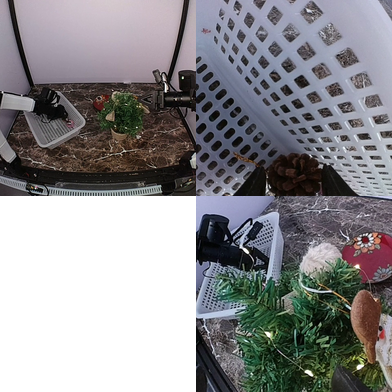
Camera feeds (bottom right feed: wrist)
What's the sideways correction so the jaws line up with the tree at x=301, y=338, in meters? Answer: right 0.029m
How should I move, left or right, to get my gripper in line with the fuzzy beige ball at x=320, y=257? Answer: right
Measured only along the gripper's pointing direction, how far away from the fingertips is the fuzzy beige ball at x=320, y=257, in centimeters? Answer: ~12.7cm
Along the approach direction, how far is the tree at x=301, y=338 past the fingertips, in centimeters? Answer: ~6.1cm
